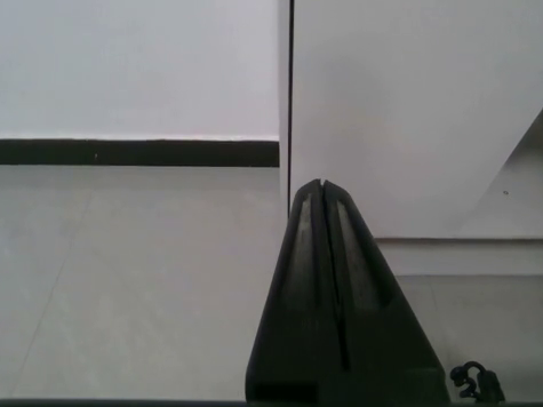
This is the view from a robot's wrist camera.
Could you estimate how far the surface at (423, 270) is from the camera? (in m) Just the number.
0.548
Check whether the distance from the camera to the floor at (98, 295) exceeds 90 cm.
no
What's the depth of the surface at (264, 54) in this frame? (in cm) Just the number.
51.2
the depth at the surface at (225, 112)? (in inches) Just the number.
23.2
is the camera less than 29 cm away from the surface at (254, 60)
no
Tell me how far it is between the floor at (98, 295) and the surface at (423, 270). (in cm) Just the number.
47.8
